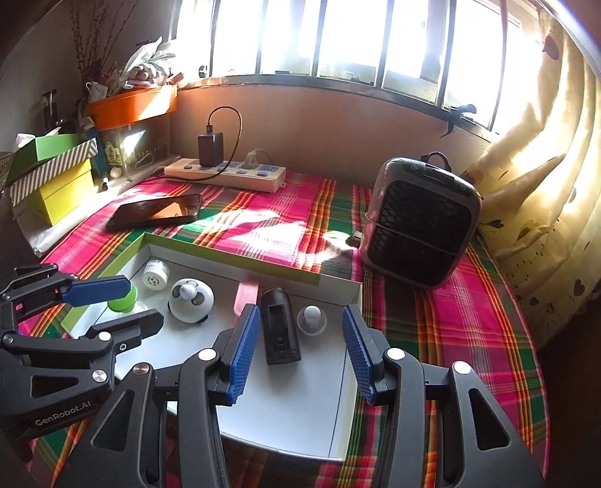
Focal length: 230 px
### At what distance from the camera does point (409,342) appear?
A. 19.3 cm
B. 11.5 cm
A.

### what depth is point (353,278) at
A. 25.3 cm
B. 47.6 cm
A.

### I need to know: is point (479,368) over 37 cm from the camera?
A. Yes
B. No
B.

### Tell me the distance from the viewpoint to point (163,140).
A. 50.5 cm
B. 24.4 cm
A.

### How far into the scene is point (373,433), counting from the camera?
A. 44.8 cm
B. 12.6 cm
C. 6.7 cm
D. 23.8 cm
B.

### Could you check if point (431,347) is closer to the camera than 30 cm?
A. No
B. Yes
B.

